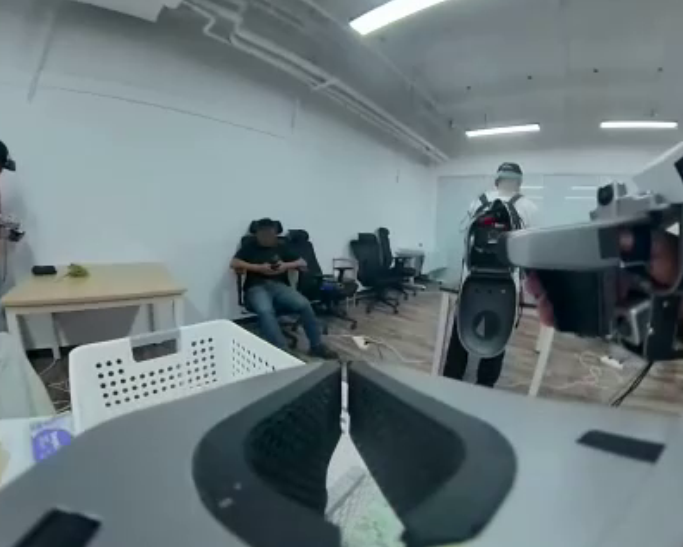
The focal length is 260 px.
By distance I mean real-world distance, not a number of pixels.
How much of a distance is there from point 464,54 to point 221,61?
3.106 metres

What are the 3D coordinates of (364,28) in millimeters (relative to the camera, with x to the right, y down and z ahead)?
(204, -1998, 1581)

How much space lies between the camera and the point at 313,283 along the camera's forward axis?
2.884 m

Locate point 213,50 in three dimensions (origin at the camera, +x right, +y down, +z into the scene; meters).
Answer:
(-1.257, -2.113, 1.806)

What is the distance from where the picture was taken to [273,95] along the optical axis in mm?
2416

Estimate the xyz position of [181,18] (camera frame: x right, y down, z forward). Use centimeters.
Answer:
(-149.9, -230.8, 147.9)

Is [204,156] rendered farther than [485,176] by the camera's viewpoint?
No

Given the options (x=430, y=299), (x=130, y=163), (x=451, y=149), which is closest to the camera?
(x=130, y=163)

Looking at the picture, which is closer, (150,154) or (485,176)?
(150,154)

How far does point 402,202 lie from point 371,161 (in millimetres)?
1188

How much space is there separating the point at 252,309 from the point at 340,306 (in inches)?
54.69

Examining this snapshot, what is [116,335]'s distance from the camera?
5.938 ft

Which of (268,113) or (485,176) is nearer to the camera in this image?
(268,113)

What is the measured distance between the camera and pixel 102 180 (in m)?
1.506

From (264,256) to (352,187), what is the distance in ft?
6.264

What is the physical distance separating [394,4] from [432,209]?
4470mm

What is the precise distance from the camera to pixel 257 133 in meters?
2.399

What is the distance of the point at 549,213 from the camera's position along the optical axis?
380.7cm

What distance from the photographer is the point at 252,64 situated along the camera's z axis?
7.021 ft

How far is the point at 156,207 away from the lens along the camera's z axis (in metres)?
1.878

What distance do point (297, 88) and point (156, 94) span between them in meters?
1.638

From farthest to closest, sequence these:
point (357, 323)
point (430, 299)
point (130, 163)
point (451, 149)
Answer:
point (451, 149) → point (430, 299) → point (357, 323) → point (130, 163)

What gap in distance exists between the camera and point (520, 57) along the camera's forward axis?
2.391 meters
